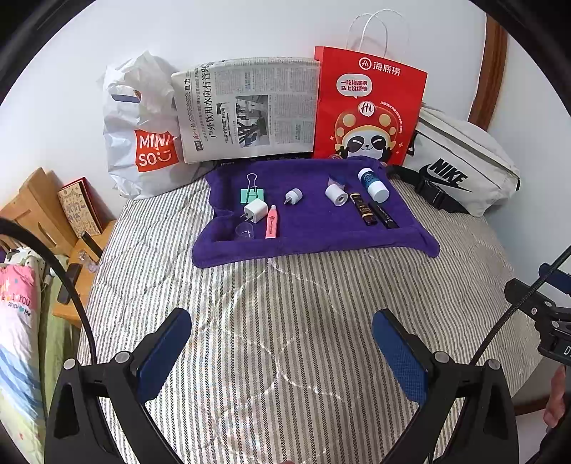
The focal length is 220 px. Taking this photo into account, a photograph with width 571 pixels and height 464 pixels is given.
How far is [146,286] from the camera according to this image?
0.287 meters

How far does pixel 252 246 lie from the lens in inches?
11.50

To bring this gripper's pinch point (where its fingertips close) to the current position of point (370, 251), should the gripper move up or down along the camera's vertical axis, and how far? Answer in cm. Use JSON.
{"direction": "up", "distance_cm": 2.8}

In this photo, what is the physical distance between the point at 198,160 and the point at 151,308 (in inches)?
9.51

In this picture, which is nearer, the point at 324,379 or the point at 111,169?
the point at 324,379

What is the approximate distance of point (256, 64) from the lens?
28.4cm

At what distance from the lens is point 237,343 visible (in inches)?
9.60

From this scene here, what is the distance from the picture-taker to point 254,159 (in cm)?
42.3

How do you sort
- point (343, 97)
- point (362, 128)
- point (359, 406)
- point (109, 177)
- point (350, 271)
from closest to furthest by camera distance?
1. point (359, 406)
2. point (350, 271)
3. point (343, 97)
4. point (362, 128)
5. point (109, 177)

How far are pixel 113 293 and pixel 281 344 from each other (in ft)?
0.924

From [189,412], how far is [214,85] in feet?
1.640

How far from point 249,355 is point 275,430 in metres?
0.098

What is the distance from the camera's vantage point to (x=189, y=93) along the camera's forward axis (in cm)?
29.8

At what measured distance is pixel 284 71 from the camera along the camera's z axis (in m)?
0.300

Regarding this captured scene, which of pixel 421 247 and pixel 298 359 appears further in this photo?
pixel 421 247

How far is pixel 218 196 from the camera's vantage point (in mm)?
351

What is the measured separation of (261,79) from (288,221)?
0.883 feet

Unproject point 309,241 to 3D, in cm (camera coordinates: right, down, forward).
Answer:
(3.8, -0.9, 29.8)

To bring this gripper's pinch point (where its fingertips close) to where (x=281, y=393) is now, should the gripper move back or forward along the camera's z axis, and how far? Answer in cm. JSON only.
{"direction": "forward", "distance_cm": 7.5}

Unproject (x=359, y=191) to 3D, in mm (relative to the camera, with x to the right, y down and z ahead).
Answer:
(158, -115, 414)

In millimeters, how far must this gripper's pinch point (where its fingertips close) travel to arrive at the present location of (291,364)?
140

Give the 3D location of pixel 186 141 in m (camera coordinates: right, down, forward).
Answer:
(-0.154, -0.171, 0.299)

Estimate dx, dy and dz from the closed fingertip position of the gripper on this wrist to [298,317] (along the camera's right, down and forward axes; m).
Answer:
(0.021, 0.053, 0.135)

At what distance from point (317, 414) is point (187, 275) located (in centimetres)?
25.6

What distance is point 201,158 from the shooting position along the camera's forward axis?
0.323 m

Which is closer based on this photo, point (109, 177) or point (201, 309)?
point (201, 309)

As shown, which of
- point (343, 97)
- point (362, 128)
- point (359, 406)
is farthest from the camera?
point (362, 128)
